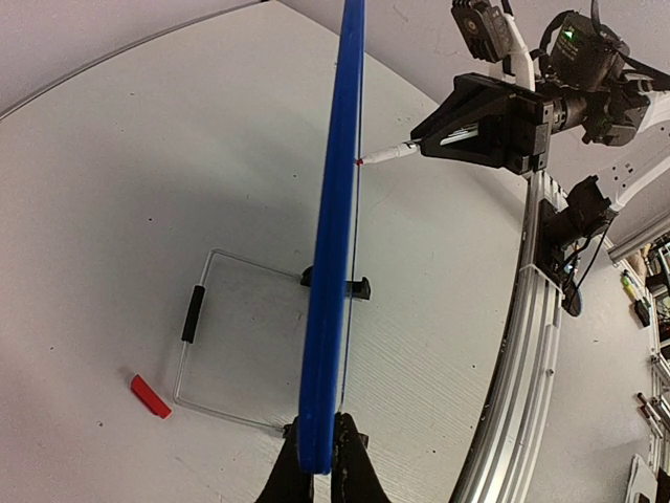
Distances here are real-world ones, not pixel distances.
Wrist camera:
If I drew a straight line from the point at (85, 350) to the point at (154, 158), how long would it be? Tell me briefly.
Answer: approx 23cm
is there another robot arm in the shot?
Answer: Yes, at the upper right.
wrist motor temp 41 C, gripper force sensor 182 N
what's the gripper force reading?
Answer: 182 N
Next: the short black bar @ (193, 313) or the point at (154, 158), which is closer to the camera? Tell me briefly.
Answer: The short black bar @ (193, 313) is the nearer one.
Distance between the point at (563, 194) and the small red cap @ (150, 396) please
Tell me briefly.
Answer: 87cm or so.
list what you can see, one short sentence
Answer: A long blue bar, a red cap-like piece, a clear square panel with black clips, a white marker, a black gripper and another robot arm on a white table.
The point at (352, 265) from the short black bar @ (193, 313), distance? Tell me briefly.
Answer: roughly 18cm
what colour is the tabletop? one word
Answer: White
